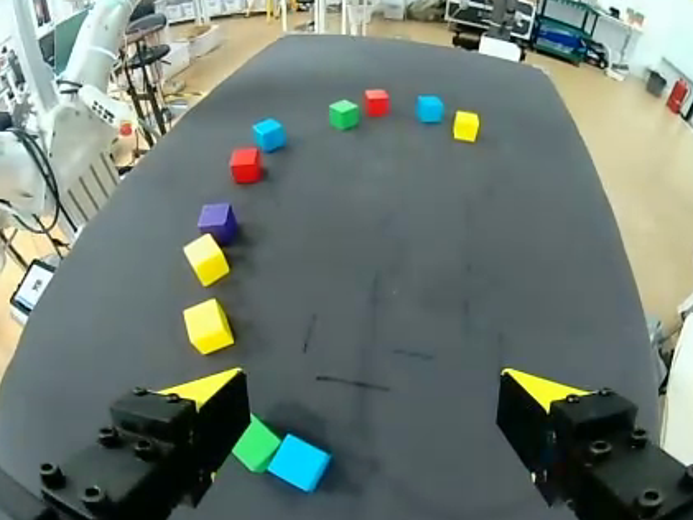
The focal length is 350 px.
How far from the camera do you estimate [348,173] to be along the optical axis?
40.8cm

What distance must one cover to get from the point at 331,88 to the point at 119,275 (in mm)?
446

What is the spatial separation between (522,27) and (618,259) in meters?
3.682

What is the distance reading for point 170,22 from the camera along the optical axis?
11.974 ft

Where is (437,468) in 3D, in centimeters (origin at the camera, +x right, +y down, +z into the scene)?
(6.2, 15.4, 21.6)

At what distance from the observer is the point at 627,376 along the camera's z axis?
0.238 m

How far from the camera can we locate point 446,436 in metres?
0.230

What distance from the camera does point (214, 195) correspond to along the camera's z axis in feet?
1.294

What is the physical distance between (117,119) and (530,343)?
790 millimetres

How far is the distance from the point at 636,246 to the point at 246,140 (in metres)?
1.776

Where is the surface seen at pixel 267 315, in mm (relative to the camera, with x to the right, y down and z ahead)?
(-70, 48, 298)

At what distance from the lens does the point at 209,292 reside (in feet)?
1.026

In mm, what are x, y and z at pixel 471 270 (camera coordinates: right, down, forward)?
(120, 11, 320)

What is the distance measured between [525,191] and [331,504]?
399 mm

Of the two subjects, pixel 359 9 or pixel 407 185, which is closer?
pixel 407 185

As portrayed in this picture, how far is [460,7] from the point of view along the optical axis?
2.754 metres

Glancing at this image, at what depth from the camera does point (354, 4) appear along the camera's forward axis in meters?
2.424

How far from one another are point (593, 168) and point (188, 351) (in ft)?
1.908

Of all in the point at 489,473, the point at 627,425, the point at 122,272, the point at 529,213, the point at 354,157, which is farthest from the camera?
the point at 354,157

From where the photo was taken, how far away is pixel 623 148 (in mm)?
1797

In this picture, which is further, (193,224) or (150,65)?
(150,65)

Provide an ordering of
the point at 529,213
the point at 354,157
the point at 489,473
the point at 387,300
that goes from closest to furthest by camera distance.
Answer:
the point at 489,473, the point at 387,300, the point at 529,213, the point at 354,157

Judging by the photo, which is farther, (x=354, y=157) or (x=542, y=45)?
(x=542, y=45)
